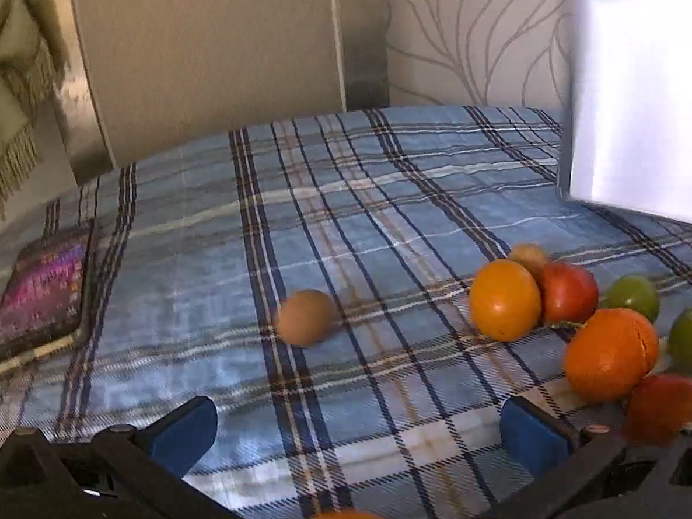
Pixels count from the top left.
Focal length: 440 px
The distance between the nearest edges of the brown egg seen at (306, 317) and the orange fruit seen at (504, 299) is 57 millimeters.
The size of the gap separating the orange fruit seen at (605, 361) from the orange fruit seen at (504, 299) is 23 millimeters.
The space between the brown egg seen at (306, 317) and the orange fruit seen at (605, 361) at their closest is 96 millimeters.
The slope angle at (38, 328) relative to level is 1°.
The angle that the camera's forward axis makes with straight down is 56°.
